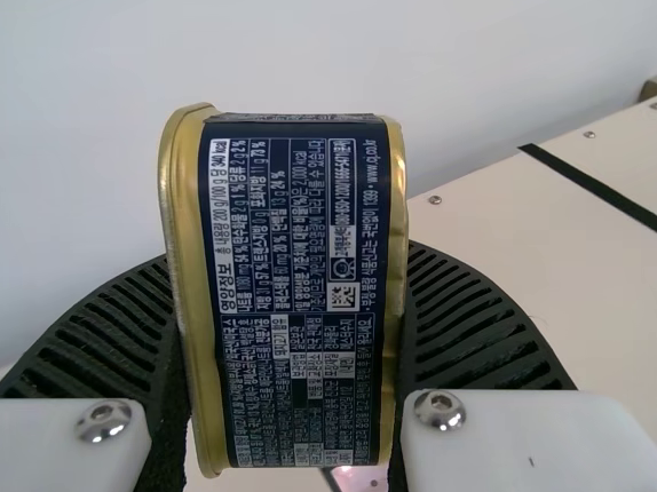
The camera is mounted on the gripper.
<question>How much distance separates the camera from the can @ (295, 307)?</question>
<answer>3.7 inches</answer>
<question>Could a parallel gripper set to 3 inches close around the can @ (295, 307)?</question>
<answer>yes</answer>
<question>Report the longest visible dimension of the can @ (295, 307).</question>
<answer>3.2 inches</answer>
